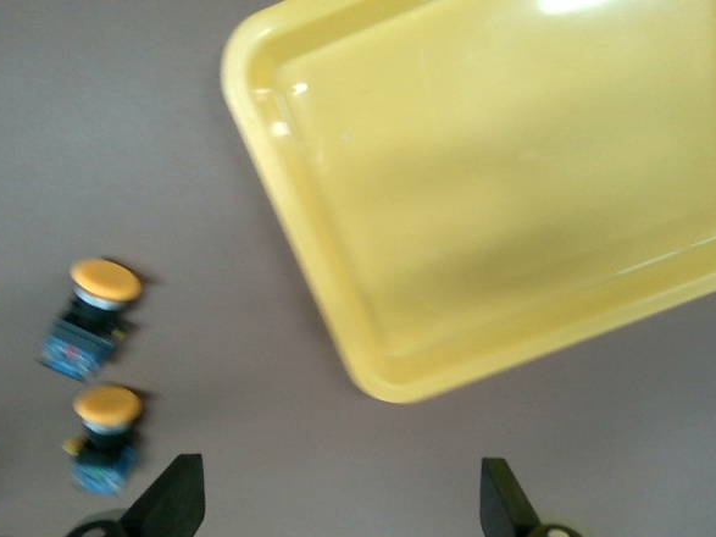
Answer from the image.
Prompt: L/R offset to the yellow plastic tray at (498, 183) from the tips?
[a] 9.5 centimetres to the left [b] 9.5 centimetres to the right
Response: [b] 9.5 centimetres to the right

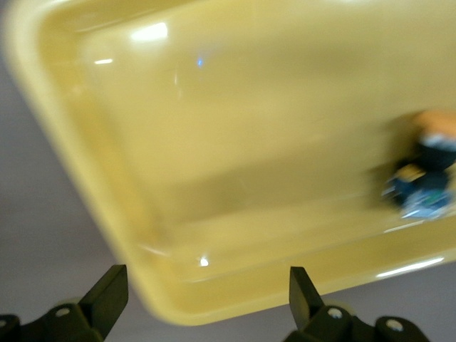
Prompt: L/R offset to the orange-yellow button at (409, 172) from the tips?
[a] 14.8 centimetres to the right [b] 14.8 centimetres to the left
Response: [a] 14.8 centimetres to the right

